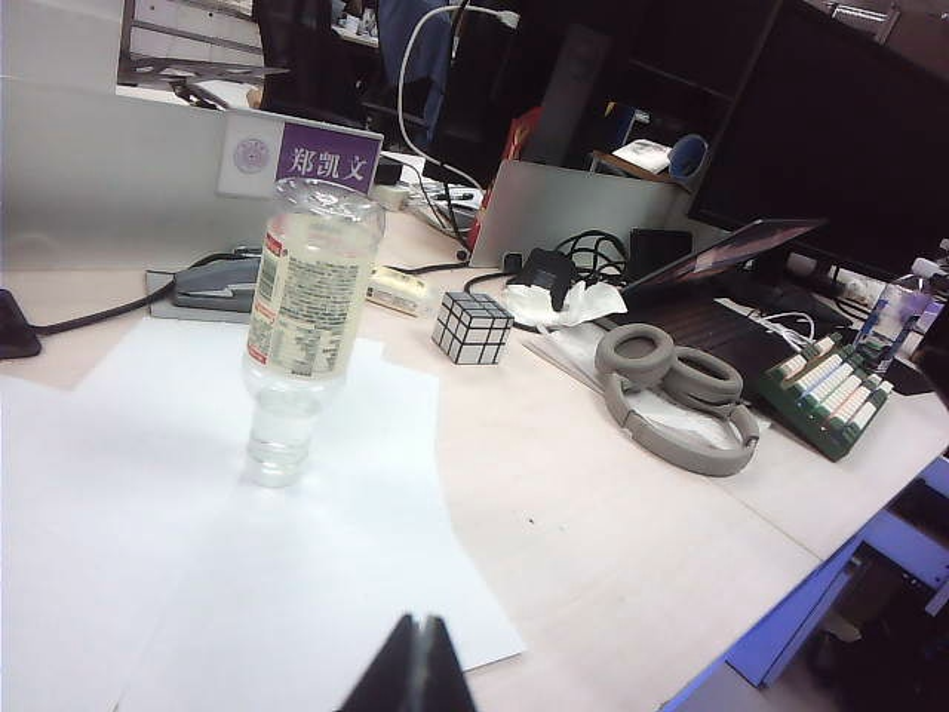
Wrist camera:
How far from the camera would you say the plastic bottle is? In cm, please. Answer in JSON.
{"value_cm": 38.9}
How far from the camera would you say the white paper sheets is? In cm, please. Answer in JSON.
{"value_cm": 41.5}
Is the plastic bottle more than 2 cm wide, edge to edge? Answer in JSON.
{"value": true}
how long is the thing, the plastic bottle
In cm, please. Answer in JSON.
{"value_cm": 20.3}
